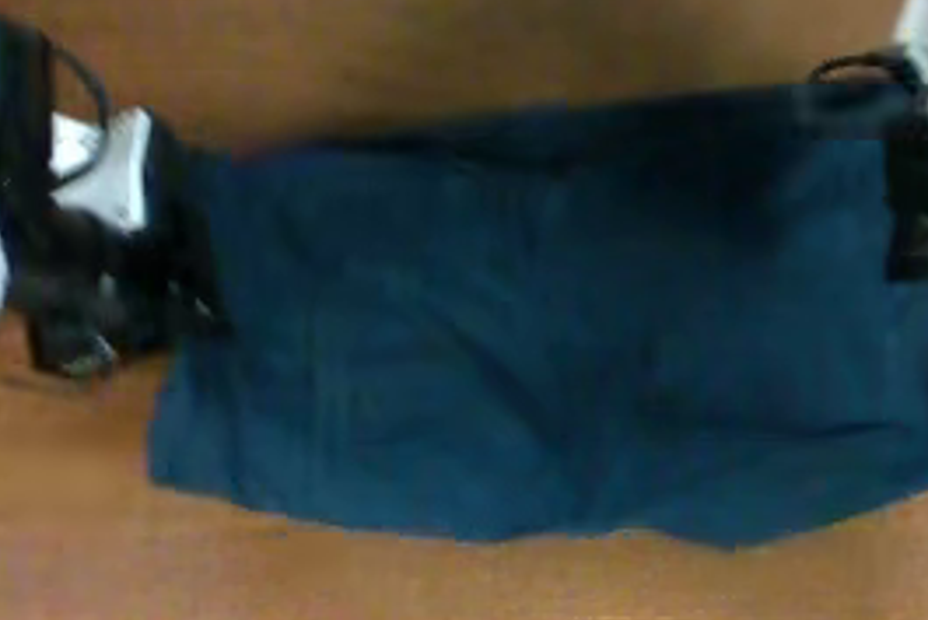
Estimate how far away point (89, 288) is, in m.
0.73
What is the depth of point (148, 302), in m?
0.77
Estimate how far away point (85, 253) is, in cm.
73.1
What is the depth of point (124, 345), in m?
0.78
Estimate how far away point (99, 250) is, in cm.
74.0
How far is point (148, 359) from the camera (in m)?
0.79
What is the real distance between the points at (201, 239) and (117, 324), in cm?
5.9
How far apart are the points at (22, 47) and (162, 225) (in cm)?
11.0
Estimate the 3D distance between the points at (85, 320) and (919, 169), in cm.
39.7
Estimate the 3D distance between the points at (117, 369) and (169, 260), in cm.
6.4
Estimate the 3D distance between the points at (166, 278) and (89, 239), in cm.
5.2
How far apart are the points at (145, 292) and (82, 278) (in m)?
0.04
